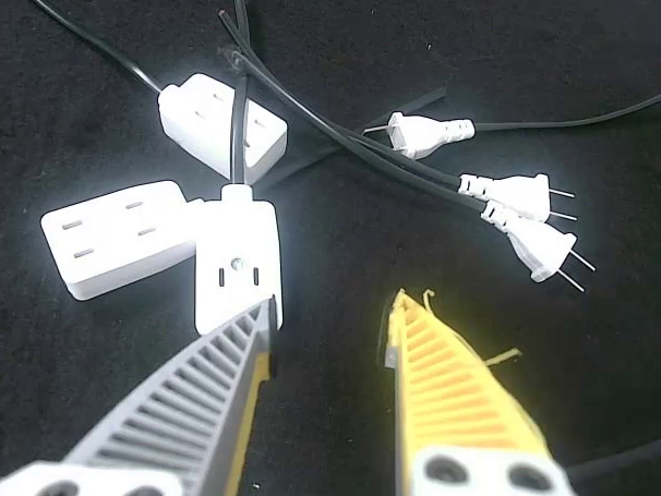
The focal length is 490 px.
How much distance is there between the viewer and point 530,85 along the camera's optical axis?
0.261 m

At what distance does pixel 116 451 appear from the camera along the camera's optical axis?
0.256ft

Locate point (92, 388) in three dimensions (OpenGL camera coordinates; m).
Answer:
(-0.082, -0.048, -0.170)

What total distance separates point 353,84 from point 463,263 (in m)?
0.104

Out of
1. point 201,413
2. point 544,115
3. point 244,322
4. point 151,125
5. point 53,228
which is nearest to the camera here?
point 201,413

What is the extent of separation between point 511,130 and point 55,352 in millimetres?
220

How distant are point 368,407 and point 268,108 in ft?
0.457

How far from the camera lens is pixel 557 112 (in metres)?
0.255

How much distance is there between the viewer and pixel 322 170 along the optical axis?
221mm

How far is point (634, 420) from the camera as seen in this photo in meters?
0.191

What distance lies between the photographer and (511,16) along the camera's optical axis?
0.283 m

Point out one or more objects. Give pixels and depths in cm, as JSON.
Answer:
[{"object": "loose plugs", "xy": [520, 192], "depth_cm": 21.6}, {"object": "outlet sockets", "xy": [120, 232], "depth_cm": 17.5}]

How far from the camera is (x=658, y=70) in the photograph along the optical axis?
0.279m

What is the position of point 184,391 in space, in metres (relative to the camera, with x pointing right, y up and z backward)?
(-0.027, -0.027, -0.094)

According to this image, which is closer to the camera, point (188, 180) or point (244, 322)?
point (244, 322)

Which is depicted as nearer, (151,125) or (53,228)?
(53,228)

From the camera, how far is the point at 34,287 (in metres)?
0.183
